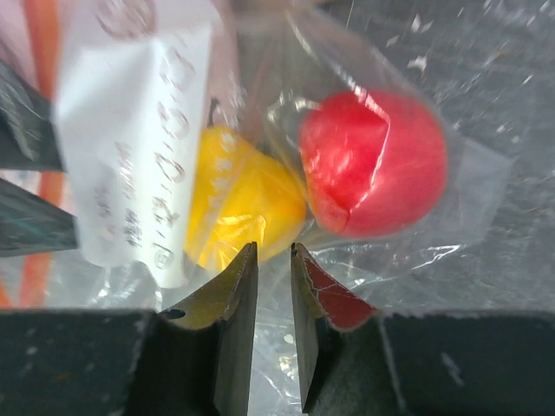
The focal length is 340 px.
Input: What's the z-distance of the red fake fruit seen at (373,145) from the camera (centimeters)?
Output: 16.8cm
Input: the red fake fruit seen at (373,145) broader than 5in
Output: nope
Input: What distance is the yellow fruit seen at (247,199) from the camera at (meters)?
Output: 0.180m
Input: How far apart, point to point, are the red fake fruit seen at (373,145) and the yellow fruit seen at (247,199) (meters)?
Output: 0.070m
